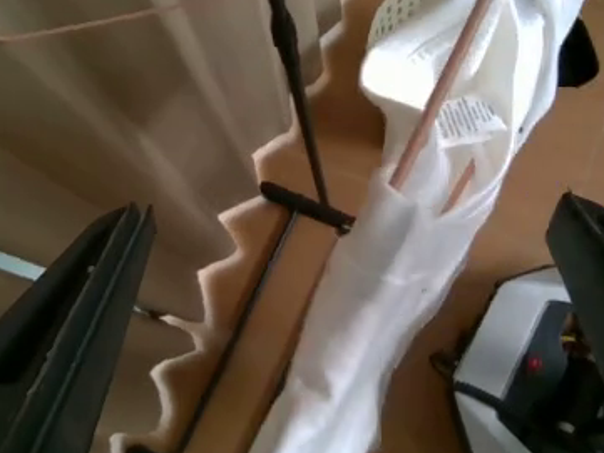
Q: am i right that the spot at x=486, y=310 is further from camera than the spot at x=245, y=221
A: nope
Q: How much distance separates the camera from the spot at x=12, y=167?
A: 65.6 cm
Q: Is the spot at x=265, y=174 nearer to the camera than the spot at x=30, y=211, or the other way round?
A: the spot at x=30, y=211
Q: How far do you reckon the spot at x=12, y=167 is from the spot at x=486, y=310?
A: 90.1 cm
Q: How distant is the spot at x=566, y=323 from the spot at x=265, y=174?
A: 83.3 cm
